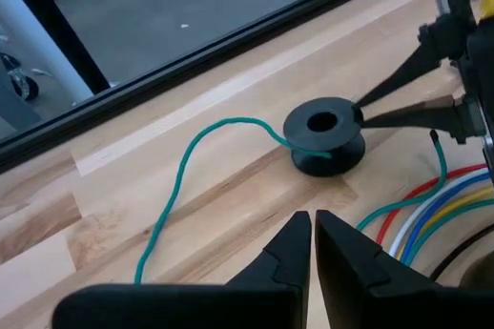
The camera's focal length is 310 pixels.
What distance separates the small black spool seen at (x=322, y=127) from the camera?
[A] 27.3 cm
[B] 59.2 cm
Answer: A
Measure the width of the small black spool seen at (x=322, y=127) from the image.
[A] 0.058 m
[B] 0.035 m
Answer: A
